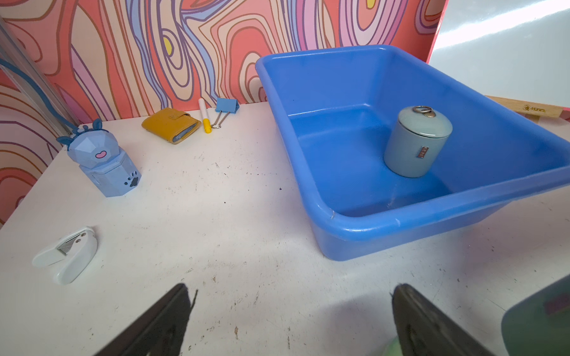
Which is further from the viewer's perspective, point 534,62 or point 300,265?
point 534,62

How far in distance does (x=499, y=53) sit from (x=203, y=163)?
63.0cm

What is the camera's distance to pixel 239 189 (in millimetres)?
362

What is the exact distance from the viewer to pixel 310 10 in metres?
0.489

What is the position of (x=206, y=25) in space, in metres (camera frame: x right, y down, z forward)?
(-0.171, -0.311, 0.466)

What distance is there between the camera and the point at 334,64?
45.2 centimetres

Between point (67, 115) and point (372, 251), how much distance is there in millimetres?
685

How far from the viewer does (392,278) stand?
260mm

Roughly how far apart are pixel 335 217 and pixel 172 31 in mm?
515

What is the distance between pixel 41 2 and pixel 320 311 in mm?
660

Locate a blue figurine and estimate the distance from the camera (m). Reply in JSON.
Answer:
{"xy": [102, 166], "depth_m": 0.324}

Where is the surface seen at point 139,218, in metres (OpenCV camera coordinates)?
(-0.219, 0.057, 0.330)

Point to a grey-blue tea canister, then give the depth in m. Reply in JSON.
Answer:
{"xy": [417, 142], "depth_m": 0.318}

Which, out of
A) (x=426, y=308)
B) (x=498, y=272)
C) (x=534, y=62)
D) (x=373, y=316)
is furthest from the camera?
(x=534, y=62)

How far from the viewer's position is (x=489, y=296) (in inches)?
9.60

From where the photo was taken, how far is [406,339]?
0.085m

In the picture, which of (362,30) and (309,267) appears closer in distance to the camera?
(309,267)

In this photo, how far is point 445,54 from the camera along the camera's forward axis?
1.490 feet

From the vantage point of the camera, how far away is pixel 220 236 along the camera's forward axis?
30.6 centimetres
